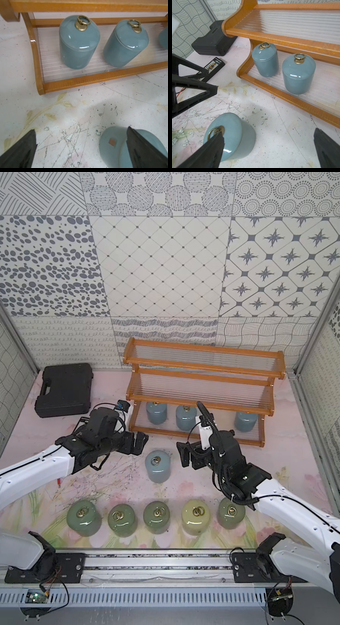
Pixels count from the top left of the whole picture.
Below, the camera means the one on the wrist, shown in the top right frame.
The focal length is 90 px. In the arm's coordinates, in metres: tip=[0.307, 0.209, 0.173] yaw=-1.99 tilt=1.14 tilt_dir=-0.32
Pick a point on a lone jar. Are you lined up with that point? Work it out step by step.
Lone jar: pixel (229, 135)
Going straight down, the gripper lands at: (282, 150)
Offset right in the image ~ -0.087 m
Offset up in the image ~ 0.015 m
Image right, in the arm's axes = (cos(yaw), sin(yaw)) = (cos(-1.99), sin(-1.99)) = (-0.407, -0.913)
Image up, in the arm's axes = (-sin(yaw), cos(yaw)) = (0.913, -0.407)
Move = offset right * image right + offset up * image up = -0.087 * (-0.407, -0.913) + 0.015 * (0.913, -0.407) = (0.049, 0.073) m
Goal = tip + move = (0.307, 0.209) + (0.049, 0.073) = (0.356, 0.282) m
Distance to move = sqrt(0.049**2 + 0.073**2) = 0.088 m
Lined up (within 0.02 m)? 0.088 >= 0.02, so no
